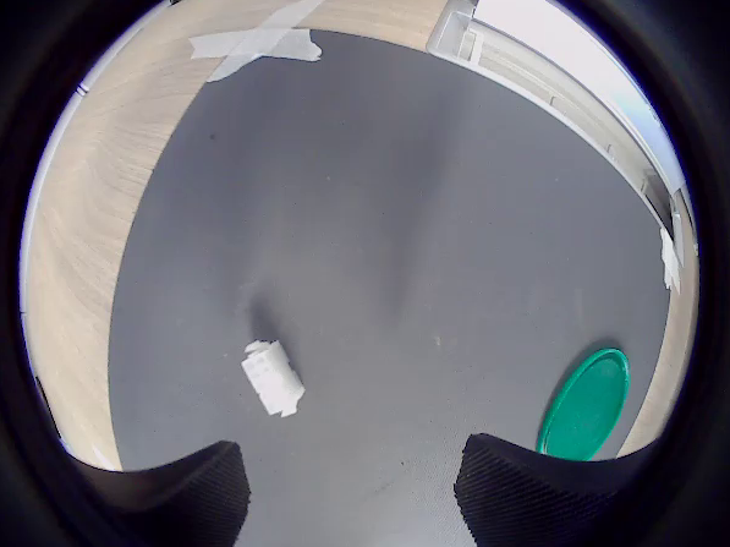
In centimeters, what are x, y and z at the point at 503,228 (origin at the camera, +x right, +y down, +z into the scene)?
(6.1, -2.0, 14.2)

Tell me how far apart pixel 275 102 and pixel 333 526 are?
0.226 meters

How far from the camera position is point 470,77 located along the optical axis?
0.148 metres

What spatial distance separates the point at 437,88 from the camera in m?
0.147

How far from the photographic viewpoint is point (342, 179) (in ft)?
0.466

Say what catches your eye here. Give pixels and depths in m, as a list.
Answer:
- green lid (583,401): 0.136 m
- white terminal (272,378): 0.116 m

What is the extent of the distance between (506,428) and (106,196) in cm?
26.3

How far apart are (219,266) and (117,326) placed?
81mm

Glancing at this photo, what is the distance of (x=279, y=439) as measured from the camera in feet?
0.441

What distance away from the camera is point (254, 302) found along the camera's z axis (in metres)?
0.138

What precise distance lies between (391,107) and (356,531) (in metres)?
0.224

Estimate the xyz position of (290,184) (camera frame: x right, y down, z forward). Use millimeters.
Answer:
(-32, -38, 142)

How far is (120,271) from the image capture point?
0.451 feet

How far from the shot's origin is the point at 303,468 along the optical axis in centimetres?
13.4

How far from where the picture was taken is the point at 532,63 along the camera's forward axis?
0.579ft
